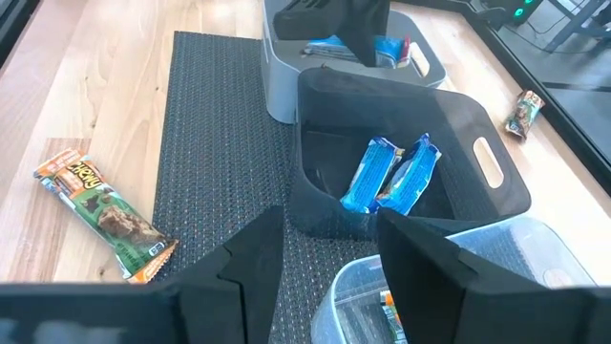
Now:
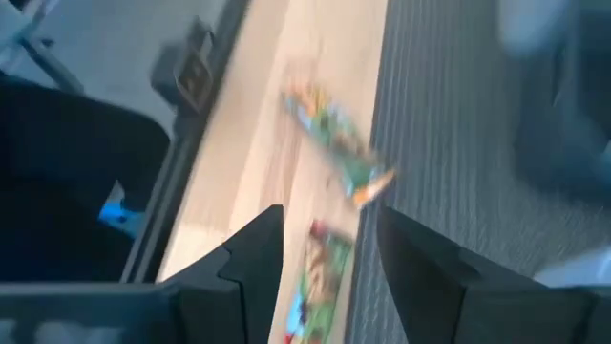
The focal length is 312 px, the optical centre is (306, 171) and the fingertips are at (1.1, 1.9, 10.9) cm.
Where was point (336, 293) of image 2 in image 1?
out of view
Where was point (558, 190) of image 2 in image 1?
[322, 237]
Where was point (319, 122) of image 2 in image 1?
[86, 204]
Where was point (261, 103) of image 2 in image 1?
[8, 192]
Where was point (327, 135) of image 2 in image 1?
[97, 216]
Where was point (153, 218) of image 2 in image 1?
out of view
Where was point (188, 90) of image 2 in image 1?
out of view
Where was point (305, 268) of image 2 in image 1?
out of view
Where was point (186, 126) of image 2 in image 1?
out of view
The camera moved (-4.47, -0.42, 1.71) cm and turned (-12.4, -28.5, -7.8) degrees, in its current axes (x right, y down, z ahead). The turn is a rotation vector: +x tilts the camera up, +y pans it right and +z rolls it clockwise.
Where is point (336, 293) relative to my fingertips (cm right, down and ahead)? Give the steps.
Match in image 1: out of view, so can't triangulate
Depth ≈ 21.4 cm
Right of the camera = (x − centre x) × depth / focal length = (336 − 306) × 21.4 / 312 = 2.1 cm
Down from the camera = (y − centre y) × depth / focal length = (293 − 171) × 21.4 / 312 = 8.4 cm
Offset = (right, down, depth) − fingertips = (2.1, 8.4, 21.4) − (1.1, 1.9, 10.9) = (1.0, 6.5, 10.5) cm
Between the fingers? no
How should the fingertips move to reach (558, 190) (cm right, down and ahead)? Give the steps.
Match in image 1: (322, 237)
Lens distortion: small
Corrected for the turn = (322, 237) rotated by (12.4, 28.5, 7.8) degrees = (488, 186)
Shift in x = 488 − 558 = -70 px
Pixels from centre = 488 − 306 = 182 px
Depth = (focal length × move right − pixels from centre × move ahead) / shift = (312 × (-4.47) − 182 × 1.71) / (-70) = (-1394.64 − 311.22) / (-70) = -1705.86 / (-70) = 24.4 cm
Right of the camera ≈ 20.1 cm
Down from the camera ≈ 1.6 cm
Offset = (right, down, depth) − fingertips = (20.1, 1.6, 24.4) − (1.1, 1.9, 10.9) = (19.0, -0.3, 13.5) cm
Between the fingers? no
